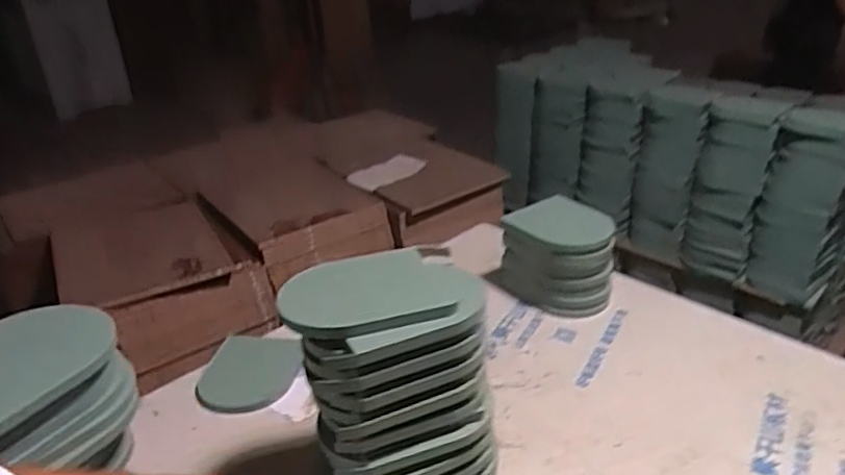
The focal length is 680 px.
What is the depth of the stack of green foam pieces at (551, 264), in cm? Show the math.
Edge pixels: (557, 195), (557, 316)
Physical size: about 21.6 cm
Apparent size = 316 - 195 = 121 px
Distance = focal length * physical size / apparent size = 680 * 21.6 / 121 = 121.4 cm
